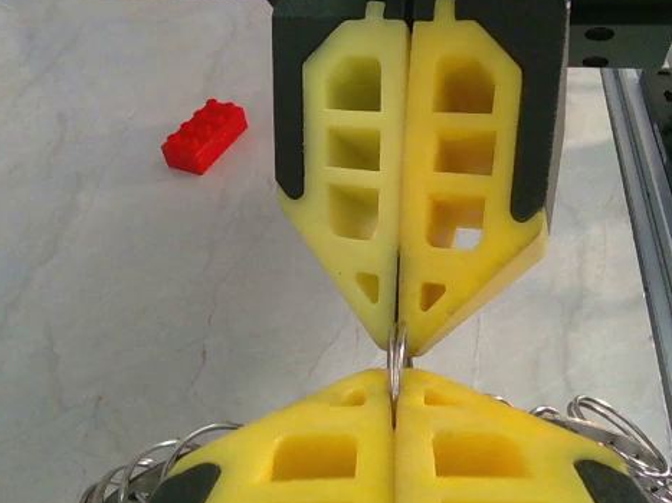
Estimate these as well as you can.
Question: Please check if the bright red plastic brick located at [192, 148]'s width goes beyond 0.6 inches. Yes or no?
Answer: yes

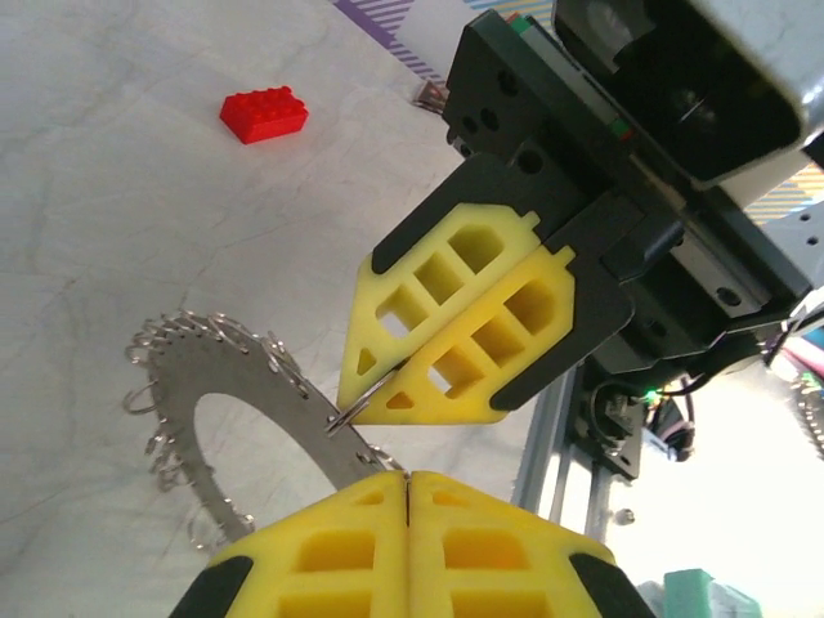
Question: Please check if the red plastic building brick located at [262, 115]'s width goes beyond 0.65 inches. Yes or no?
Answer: yes

